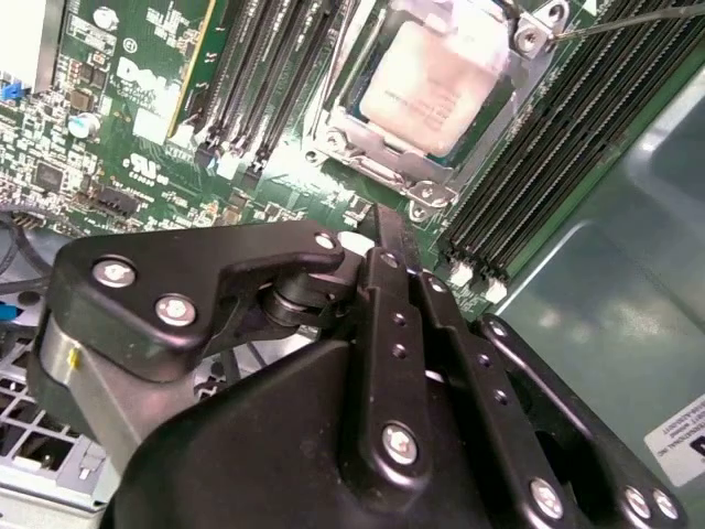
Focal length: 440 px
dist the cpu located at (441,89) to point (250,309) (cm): 11.6
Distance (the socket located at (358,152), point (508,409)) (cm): 13.1
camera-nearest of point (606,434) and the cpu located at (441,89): point (606,434)
